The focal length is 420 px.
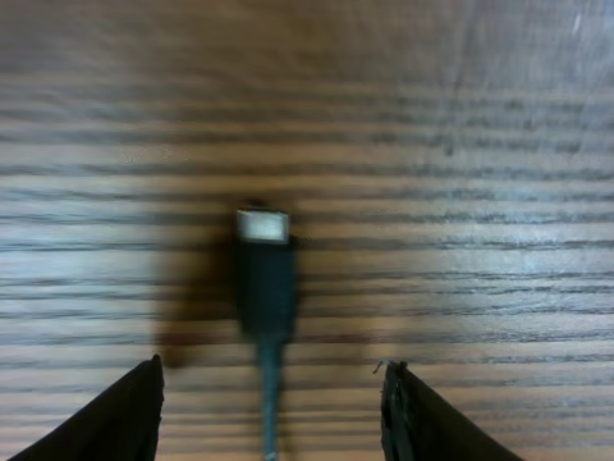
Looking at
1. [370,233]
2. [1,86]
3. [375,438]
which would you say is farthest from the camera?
[375,438]

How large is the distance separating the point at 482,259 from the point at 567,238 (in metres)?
0.017

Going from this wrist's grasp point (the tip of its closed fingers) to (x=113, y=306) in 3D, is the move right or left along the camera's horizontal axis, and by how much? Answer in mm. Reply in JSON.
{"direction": "left", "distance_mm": 34}

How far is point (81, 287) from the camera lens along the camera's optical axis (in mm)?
83

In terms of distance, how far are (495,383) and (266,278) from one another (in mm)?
71

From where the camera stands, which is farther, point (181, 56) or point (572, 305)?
point (572, 305)

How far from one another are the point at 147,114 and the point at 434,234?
58mm

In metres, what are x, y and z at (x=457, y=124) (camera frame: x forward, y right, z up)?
(0.073, 0.025, 0.018)

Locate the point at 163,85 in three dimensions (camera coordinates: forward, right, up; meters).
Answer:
(0.064, -0.023, 0.023)

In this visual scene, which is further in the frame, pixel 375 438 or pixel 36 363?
pixel 375 438

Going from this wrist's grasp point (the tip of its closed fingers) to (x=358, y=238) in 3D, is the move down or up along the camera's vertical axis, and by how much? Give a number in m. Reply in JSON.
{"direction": "up", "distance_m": 0.033}

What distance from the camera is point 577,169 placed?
0.262 ft

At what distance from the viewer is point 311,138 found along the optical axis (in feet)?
0.234

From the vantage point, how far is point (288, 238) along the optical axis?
0.266 ft

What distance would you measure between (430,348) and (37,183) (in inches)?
3.62

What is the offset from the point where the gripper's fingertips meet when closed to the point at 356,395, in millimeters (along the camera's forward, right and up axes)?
(15, 21, -8)

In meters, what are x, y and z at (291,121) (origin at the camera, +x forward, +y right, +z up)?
(0.069, -0.003, 0.018)

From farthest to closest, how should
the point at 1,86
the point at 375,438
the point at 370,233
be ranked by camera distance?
1. the point at 375,438
2. the point at 370,233
3. the point at 1,86

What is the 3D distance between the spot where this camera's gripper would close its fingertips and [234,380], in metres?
0.013

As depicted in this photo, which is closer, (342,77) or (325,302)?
(342,77)

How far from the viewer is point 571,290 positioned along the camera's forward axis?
9.6 cm

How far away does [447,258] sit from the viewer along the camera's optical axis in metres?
0.088

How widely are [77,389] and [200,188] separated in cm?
6.6

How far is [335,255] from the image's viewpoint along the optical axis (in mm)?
85

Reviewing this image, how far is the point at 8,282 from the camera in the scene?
0.080 m

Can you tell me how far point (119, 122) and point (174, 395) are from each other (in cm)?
7.1

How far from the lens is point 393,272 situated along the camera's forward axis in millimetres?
89
